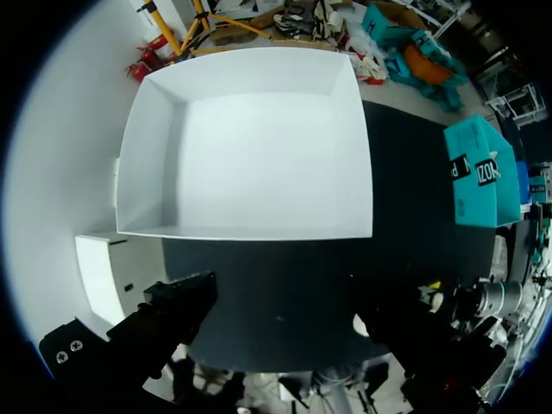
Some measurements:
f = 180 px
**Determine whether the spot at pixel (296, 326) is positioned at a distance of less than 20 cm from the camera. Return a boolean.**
False

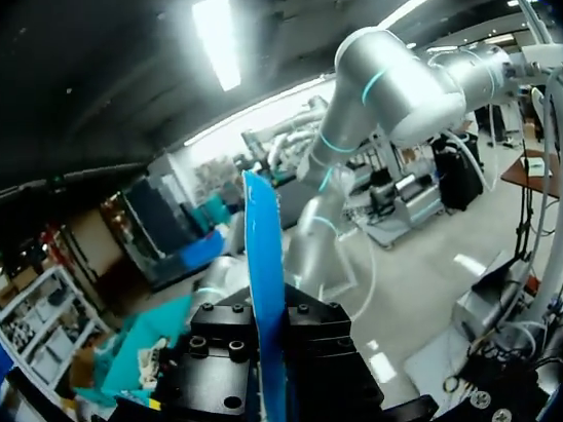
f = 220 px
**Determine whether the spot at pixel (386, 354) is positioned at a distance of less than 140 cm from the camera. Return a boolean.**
True

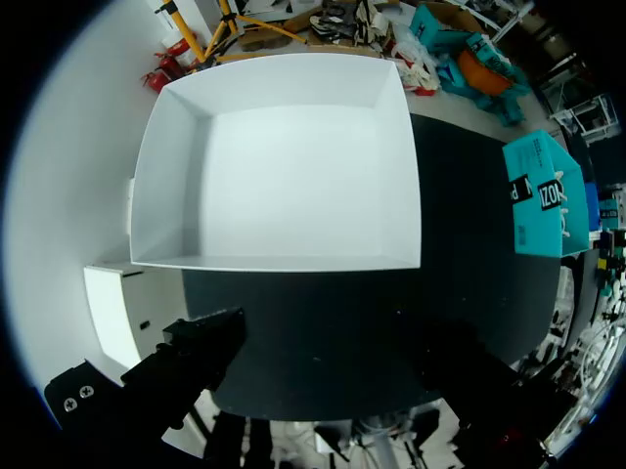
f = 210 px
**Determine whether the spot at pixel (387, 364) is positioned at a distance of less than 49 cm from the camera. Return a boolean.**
True

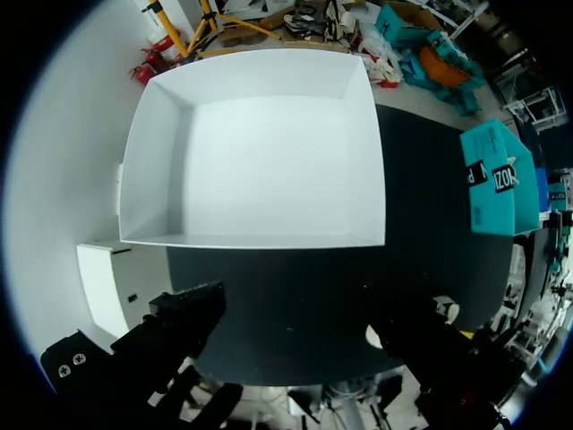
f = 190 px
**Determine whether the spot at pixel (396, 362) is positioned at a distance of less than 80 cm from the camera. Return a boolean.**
True

